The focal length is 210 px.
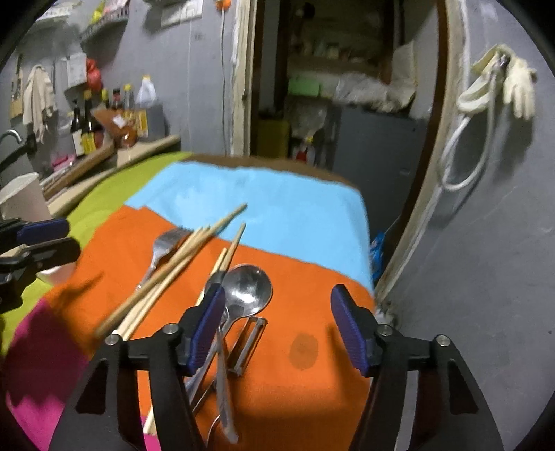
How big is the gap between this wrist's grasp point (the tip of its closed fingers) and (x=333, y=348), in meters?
0.07

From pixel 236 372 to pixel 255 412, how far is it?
0.108ft

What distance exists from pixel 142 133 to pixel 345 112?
85.1 cm

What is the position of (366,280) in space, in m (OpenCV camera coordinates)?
(0.095, 0.050, 0.204)

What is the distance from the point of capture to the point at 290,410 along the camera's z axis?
106mm

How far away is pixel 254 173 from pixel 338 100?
0.90 meters

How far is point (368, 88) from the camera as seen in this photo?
83.2 centimetres

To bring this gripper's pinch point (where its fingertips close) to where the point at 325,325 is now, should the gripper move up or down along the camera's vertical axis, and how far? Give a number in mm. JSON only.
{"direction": "down", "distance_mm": 41}

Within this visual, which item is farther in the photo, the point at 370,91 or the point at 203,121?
the point at 370,91

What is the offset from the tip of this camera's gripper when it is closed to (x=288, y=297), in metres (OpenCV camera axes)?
(0.011, 0.021, 0.052)

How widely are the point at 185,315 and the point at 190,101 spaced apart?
754 millimetres

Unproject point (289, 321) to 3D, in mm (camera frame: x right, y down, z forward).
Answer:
(12, 73, 164)

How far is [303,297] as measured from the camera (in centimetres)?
18.2

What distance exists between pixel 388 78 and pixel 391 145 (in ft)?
3.10

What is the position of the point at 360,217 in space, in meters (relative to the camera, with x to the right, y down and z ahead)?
(0.122, -0.021, 0.290)

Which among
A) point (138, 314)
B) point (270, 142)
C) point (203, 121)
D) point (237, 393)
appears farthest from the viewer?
point (270, 142)

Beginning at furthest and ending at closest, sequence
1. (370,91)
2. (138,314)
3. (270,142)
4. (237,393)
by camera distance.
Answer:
1. (270,142)
2. (370,91)
3. (138,314)
4. (237,393)

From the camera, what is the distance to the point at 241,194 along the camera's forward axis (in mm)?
303

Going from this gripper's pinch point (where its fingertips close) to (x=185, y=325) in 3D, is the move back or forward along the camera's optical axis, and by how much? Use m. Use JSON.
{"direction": "back", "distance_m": 0.051}

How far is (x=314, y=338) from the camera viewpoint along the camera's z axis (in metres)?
0.15

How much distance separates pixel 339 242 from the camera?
0.767ft

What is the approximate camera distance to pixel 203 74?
53.5cm

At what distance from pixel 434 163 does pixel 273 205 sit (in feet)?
2.18

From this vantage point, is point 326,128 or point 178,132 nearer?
point 178,132

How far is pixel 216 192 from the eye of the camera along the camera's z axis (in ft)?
0.99

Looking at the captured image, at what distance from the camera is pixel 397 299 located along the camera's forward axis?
0.92 metres

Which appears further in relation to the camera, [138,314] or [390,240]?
[390,240]
